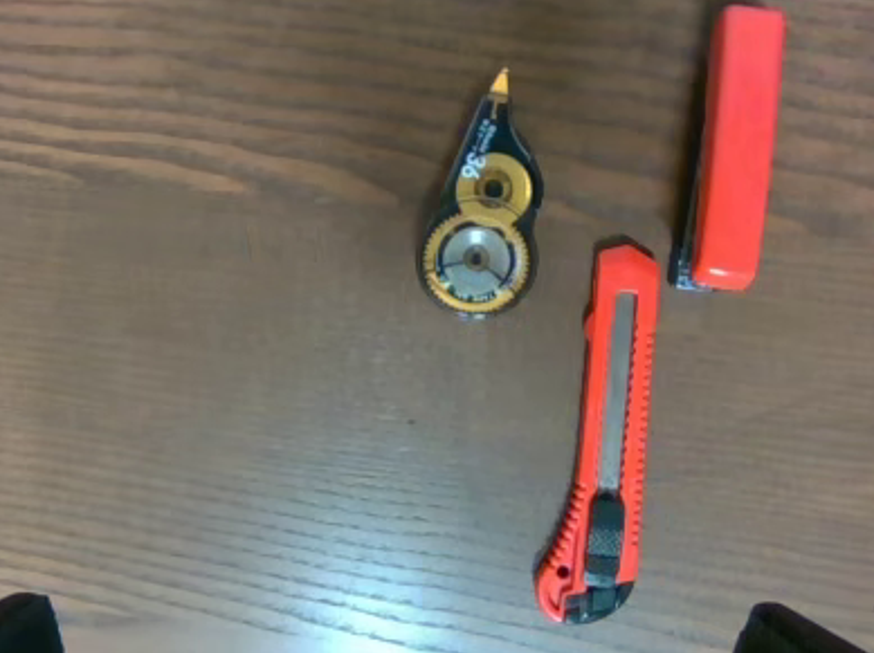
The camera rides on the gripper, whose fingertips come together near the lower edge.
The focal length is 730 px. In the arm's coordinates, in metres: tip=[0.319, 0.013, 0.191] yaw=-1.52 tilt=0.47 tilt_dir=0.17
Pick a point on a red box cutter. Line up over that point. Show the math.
Red box cutter: pixel (594, 557)
Going straight down, the gripper lands at: (421, 468)
Error right in the picture ≈ 0.066 m
Error up in the picture ≈ -0.031 m
Picture right, in the arm's axes = (cos(yaw), sin(yaw)) = (cos(-1.52), sin(-1.52)) = (0.051, -0.999)
Picture up, in the arm's axes = (-sin(yaw), cos(yaw)) = (0.999, 0.051)
Move = error right × picture right + error up × picture up = 0.066 × (0.051, -0.999) + (-0.031) × (0.999, 0.051) = (-0.028, -0.068) m
New position = tip + move = (0.319, 0.013) + (-0.028, -0.068) = (0.291, -0.055) m
Distance to move = √((-0.028)² + (-0.068)²) = 0.074 m
Lined up before the move (within 0.02 m)? 0.074 ≥ 0.02, so no
